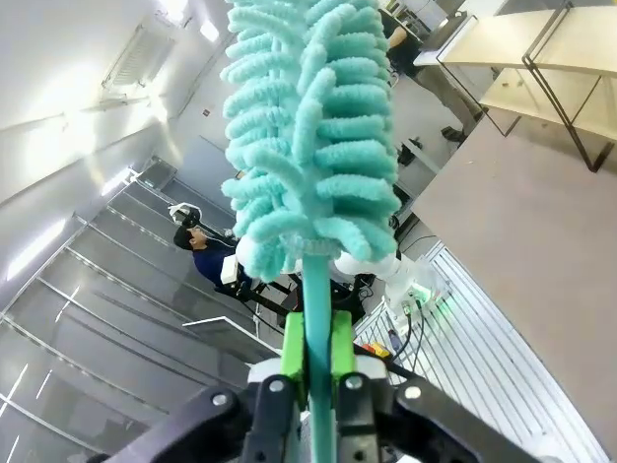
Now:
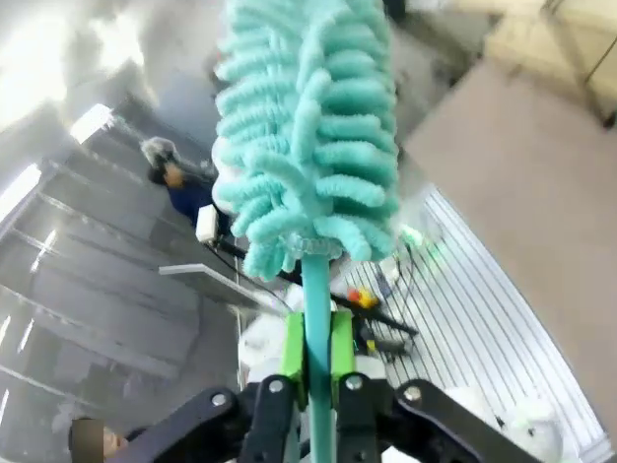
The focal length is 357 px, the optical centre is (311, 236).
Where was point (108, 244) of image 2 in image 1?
[132, 304]
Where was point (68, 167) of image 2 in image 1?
[96, 226]
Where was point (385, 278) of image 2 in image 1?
[397, 334]
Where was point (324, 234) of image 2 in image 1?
moved
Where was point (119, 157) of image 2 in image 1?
[146, 220]
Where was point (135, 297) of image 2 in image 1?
[156, 357]
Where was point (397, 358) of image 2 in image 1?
hidden
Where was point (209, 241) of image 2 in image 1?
[231, 286]
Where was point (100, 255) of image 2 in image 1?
[123, 313]
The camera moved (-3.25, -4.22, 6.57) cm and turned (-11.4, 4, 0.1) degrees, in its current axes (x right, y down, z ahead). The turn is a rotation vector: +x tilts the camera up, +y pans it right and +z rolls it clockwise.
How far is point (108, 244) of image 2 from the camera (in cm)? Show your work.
Same point in image 1: (132, 304)
Lens distortion: too large to triangulate
Depth by eye ≈ 344.9 cm
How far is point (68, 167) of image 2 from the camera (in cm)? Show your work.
Same point in image 1: (96, 226)
Lens distortion: too large to triangulate
Depth by eye ≈ 344.7 cm
